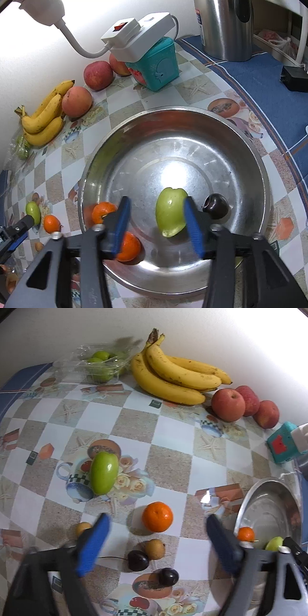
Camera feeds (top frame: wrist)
Looking at this photo, what's the depth of the point at (x=80, y=115) in centimetres?
roughly 29.4 centimeters
I want to know how far the bowl at pixel (x=246, y=139) is from the camera. I need it in centimetres.
roughly 13.8 centimeters
Which lies at a shorter distance from the camera: the point at (x=44, y=136) or the point at (x=132, y=267)?
the point at (x=132, y=267)
Depth to the point at (x=275, y=215), please. I need it in centimetres.
roughly 11.9 centimeters
